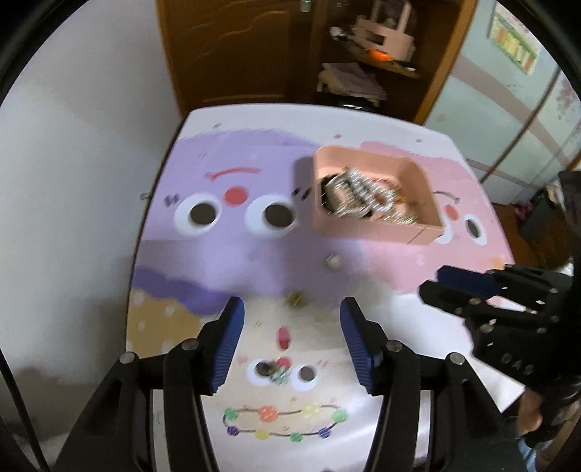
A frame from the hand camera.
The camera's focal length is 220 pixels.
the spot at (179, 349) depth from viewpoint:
7.1 cm
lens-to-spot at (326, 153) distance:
30.1 cm
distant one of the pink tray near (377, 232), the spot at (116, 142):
the spot at (116, 142)
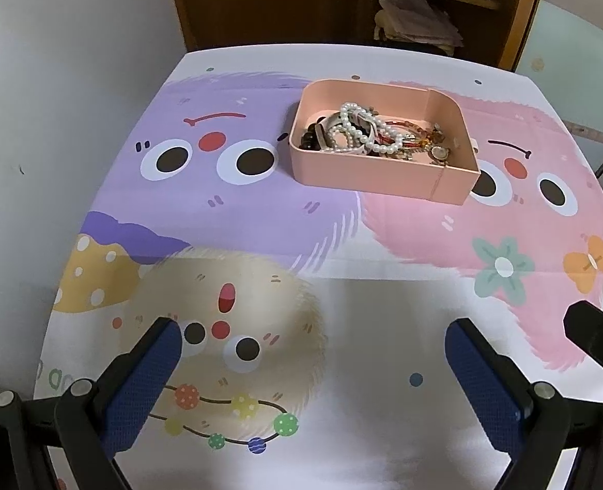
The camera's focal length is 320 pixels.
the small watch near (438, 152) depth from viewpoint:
31.8 cm
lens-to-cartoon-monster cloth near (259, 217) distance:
28.9 cm
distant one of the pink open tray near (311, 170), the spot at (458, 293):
the pink open tray near (311, 170)
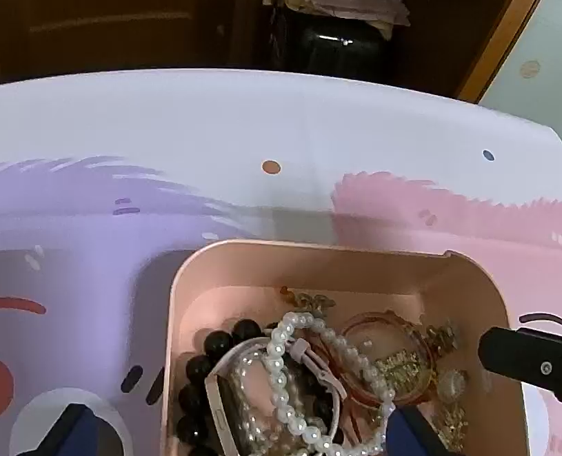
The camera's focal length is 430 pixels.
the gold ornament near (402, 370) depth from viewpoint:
21.5 cm
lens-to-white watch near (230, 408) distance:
17.6 cm
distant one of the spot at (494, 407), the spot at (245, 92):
the spot at (245, 92)
